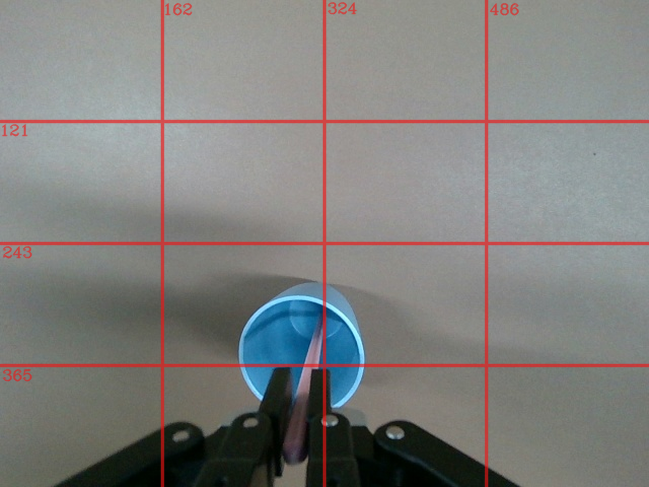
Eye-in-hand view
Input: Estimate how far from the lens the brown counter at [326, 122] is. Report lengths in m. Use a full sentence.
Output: Measured from the camera, the brown counter at [326, 122] is 0.325 meters away.
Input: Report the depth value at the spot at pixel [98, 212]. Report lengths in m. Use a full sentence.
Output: In this image, the depth of the spot at pixel [98, 212] is roughly 0.349 meters.
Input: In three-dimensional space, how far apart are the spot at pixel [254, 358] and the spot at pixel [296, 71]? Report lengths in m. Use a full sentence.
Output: The spot at pixel [254, 358] and the spot at pixel [296, 71] sit about 0.228 meters from each other.
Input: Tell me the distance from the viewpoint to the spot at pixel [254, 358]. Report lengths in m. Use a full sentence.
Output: Along the camera's viewing axis, the spot at pixel [254, 358] is 0.262 meters out.
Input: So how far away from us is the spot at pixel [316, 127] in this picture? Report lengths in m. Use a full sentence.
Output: The range from the camera to the spot at pixel [316, 127] is 0.326 meters.
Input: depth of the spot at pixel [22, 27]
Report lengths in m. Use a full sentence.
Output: The distance between the lens and the spot at pixel [22, 27] is 0.335 meters.
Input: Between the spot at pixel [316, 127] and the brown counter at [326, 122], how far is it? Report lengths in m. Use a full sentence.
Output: Going straight from the brown counter at [326, 122] to the spot at pixel [316, 127] covers 0.009 meters.
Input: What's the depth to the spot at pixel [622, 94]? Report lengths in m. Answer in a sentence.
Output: The distance from the camera to the spot at pixel [622, 94] comes out to 0.306 meters.
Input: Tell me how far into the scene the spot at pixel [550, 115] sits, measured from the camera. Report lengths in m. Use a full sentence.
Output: The estimated depth of the spot at pixel [550, 115] from the camera is 0.311 meters.
